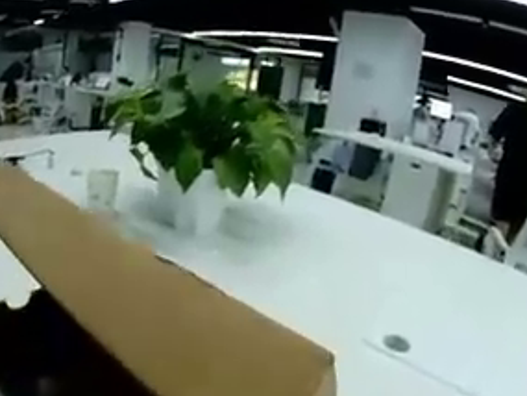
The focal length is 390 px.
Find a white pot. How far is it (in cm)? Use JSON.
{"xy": [193, 211], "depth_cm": 74.0}
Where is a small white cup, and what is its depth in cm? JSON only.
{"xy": [102, 182], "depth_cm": 76.9}
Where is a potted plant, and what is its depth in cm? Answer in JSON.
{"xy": [217, 141], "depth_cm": 65.1}
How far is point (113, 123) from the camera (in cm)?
67.7
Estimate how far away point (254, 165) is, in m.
0.69
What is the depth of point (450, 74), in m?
5.27
